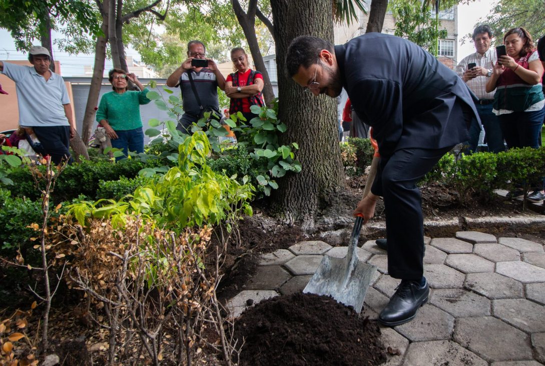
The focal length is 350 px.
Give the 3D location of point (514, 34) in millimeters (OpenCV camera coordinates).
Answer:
(2739, -1678, 4012)

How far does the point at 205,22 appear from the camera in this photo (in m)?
12.7

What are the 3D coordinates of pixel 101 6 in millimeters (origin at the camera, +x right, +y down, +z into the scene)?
(-3856, -3975, 8016)

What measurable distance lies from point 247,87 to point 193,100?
2.50ft

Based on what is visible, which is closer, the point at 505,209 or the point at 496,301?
the point at 496,301

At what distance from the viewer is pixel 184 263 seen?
1444 millimetres

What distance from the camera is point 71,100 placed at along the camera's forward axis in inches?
649

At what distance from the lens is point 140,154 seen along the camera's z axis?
3816 mm

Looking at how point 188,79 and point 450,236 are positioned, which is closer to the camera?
point 450,236

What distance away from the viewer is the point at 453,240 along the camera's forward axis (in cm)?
326

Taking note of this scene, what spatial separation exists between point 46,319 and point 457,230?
11.0 feet

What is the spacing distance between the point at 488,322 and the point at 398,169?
1.02m

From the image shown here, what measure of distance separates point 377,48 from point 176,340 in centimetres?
181

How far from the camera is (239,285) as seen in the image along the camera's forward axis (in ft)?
8.49

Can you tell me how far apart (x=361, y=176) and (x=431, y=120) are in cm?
253

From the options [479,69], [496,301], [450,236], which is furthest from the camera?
[479,69]

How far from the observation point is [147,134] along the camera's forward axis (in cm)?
329

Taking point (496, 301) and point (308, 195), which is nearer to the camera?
point (496, 301)

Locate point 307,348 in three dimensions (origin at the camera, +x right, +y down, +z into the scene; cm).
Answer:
(17, 81, 173)

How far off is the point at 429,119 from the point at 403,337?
1243 mm

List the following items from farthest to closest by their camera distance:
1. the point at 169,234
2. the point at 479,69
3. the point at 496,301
the point at 479,69 > the point at 496,301 > the point at 169,234

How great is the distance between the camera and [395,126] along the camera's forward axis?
204 centimetres

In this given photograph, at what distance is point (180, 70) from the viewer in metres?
4.50
